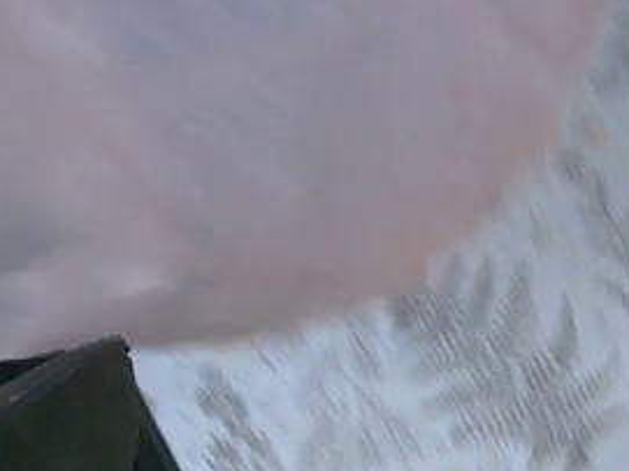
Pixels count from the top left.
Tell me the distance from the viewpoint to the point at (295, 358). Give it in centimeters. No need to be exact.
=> The camera is 57 cm from the point at (295, 358).
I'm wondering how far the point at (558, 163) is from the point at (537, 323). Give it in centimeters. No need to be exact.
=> That's roughly 10 cm.
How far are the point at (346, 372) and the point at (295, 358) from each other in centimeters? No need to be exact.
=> Roughly 3 cm in a straight line.
